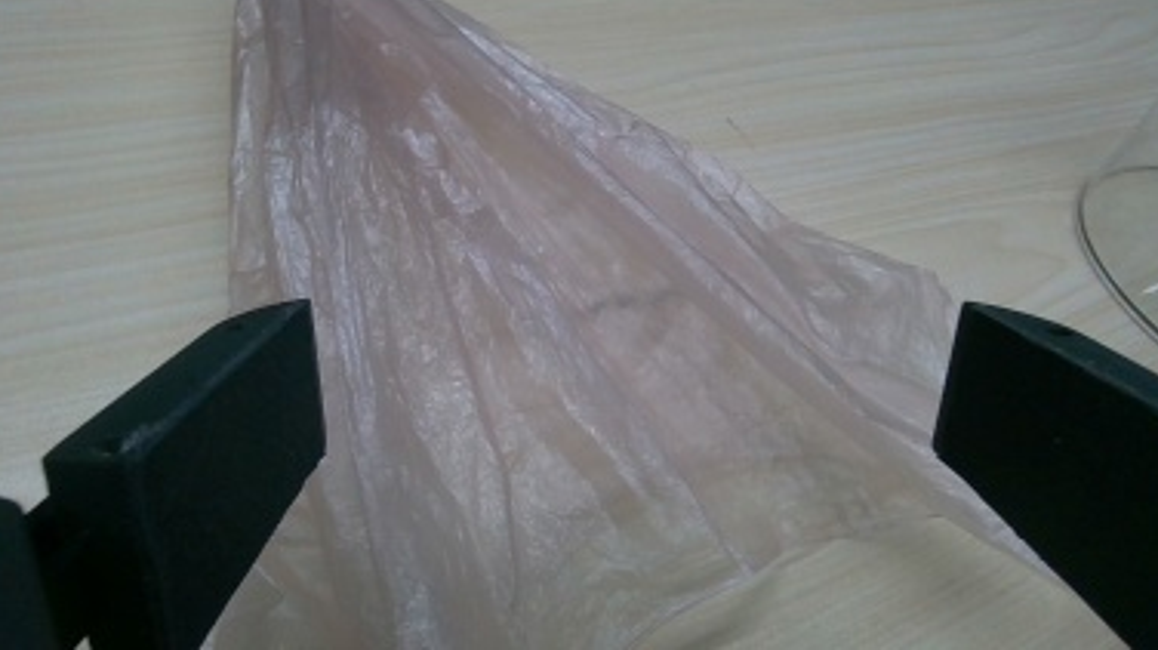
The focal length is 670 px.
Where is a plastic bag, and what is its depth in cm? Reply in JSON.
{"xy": [629, 368], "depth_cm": 17.7}
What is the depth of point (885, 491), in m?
0.16
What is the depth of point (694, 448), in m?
0.17
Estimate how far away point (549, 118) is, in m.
0.23
